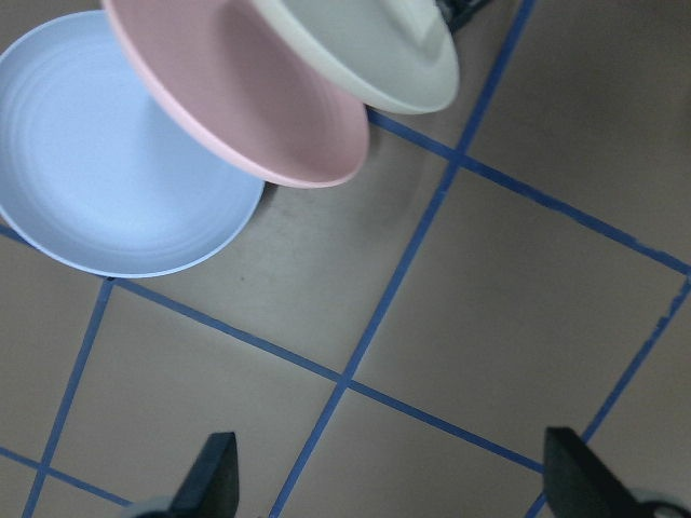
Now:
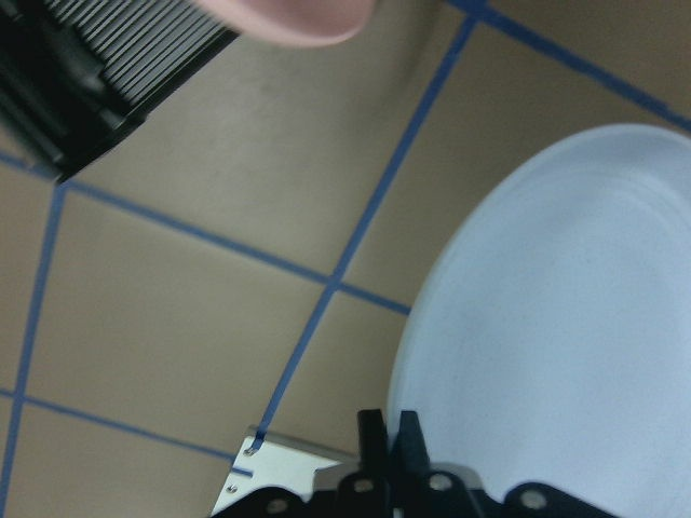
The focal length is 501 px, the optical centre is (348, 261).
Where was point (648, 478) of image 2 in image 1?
out of view
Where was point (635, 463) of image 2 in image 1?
out of view
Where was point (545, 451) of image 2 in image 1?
out of view
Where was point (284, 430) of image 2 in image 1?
out of view
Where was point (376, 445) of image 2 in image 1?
on the gripper
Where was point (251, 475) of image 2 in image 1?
out of view
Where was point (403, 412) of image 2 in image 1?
on the gripper
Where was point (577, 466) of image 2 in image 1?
out of view
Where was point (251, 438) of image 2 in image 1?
out of view
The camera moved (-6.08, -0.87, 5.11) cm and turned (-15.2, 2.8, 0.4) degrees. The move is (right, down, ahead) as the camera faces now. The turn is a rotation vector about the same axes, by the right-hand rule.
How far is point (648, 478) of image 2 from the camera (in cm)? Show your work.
Match in image 1: out of view, so can't triangulate
Estimated depth ≈ 20.8 cm
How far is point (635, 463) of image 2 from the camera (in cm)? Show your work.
Match in image 1: out of view, so can't triangulate
Estimated depth ≈ 20.6 cm
